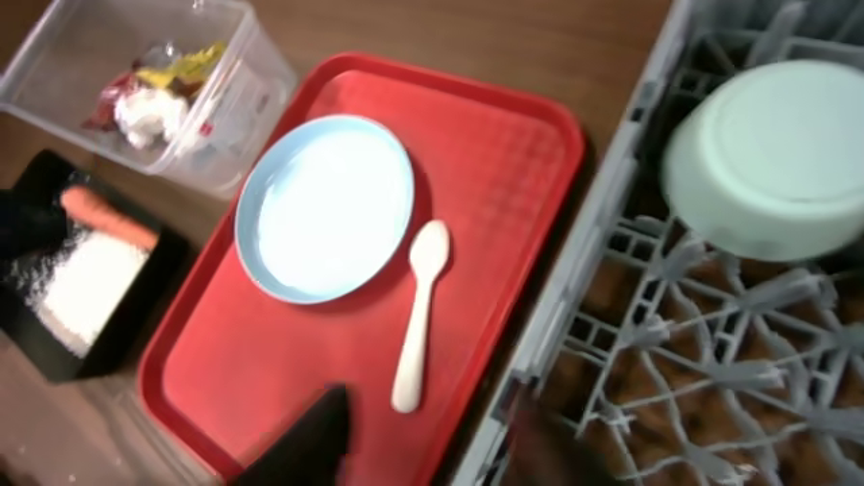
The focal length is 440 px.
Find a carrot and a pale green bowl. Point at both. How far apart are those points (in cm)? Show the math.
Carrot: pixel (110, 215), depth ≈ 48.1 cm
Pale green bowl: pixel (776, 154), depth ≈ 23.4 cm
Difference across the image ≈ 54.1 cm
Depth difference = 48.1 - 23.4 = 24.7 cm
Total distance = sqrt(difference across the image^2 + depth difference^2) = sqrt(54.1^2 + 24.7^2) = 59.5 cm
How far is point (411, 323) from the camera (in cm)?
35.9
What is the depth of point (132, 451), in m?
0.413
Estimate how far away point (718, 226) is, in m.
0.256
